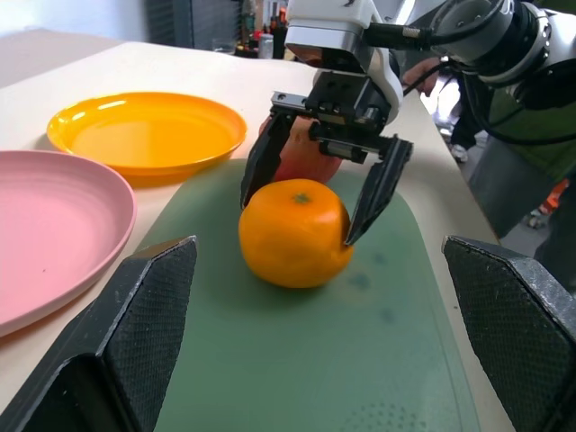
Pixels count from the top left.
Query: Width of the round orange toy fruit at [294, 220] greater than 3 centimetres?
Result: yep
